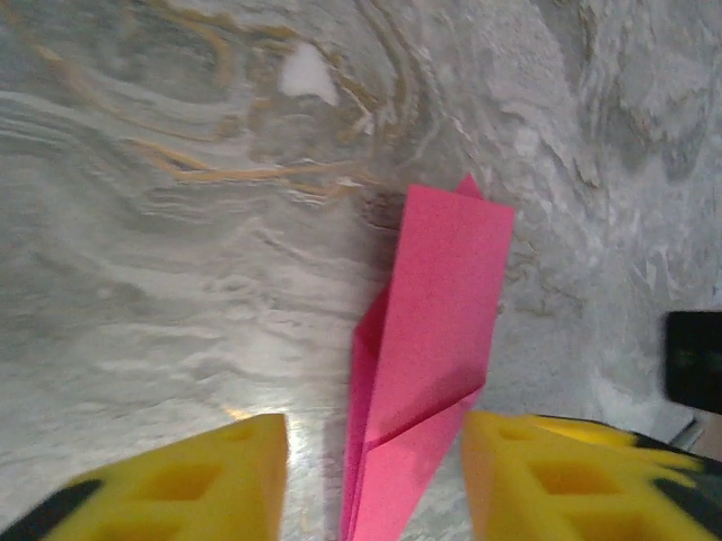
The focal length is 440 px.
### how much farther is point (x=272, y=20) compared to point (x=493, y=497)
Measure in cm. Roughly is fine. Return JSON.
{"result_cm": 6}

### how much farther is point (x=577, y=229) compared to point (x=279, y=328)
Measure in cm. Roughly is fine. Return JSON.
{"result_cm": 13}

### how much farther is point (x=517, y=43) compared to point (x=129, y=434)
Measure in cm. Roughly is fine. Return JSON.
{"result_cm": 9}

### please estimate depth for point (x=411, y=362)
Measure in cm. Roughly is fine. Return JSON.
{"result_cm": 18}

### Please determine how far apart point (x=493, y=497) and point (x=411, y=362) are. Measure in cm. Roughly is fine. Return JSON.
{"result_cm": 11}

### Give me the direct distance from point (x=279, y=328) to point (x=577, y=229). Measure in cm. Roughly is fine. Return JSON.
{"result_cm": 21}

